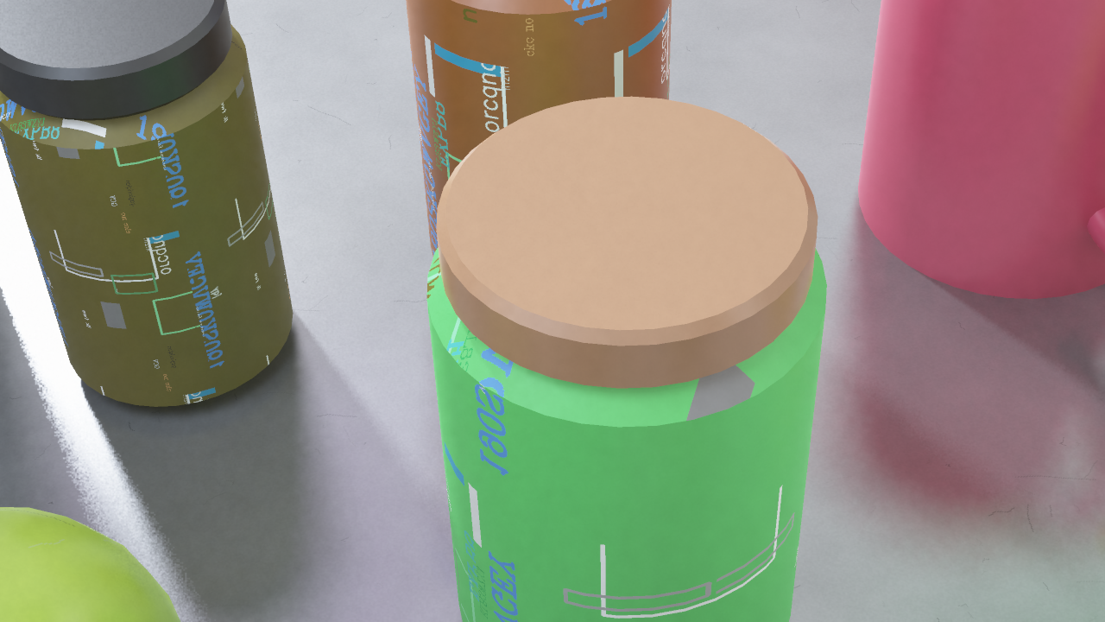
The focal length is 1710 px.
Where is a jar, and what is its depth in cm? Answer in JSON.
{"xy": [145, 193], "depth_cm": 41.6}
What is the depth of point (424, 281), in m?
0.509
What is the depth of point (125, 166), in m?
0.409
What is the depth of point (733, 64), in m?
0.584
